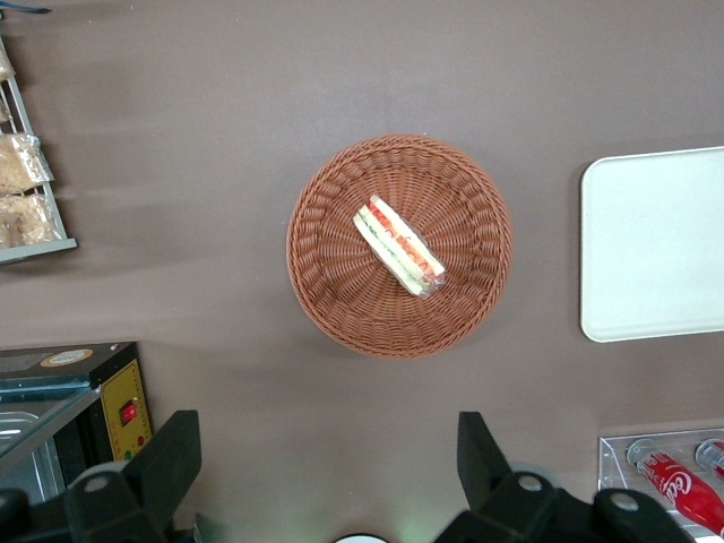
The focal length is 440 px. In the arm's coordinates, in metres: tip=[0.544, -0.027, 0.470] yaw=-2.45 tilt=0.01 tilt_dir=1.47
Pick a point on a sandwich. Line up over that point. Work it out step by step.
Sandwich: at (399, 246)
Where the gripper would land: (356, 257)
Gap right in the picture ≈ 0.055 m
Gap up in the picture ≈ 0.024 m
Picture right, in the arm's axes = (cos(yaw), sin(yaw)) = (cos(-2.45), sin(-2.45)) = (-0.770, -0.638)
Picture up, in the arm's axes = (-sin(yaw), cos(yaw)) = (0.638, -0.770)
Move = gap right × picture right + gap up × picture up = 0.055 × (-0.770, -0.638) + 0.024 × (0.638, -0.770) = (-0.027, -0.054) m
New position = tip + move = (0.544, -0.027) + (-0.027, -0.054) = (0.517, -0.081) m
Length of the move = √((-0.027)² + (-0.054)²) = 0.060 m
Lined up before the move (within 0.02 m)? 0.060 ≥ 0.02, so no
